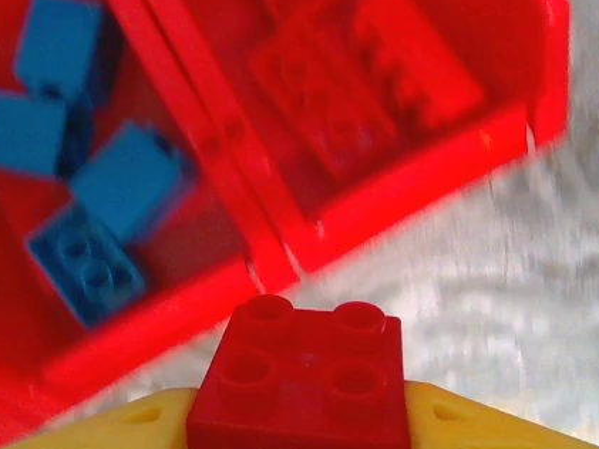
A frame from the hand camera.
Camera-to-spot at pixel 336,274 range? Answer in a sentence.

The camera is 10.1 inches from the spot at pixel 336,274.

Camera-to-spot at pixel 352,206 range? Answer in a sentence.

The camera is 8.3 inches from the spot at pixel 352,206.

Camera-to-spot at pixel 555,310 range? Answer in a sentence.

The camera is 9.9 inches from the spot at pixel 555,310.

Camera-to-spot at pixel 235,155 range? Answer in a sentence.

The camera is 7.0 inches from the spot at pixel 235,155.

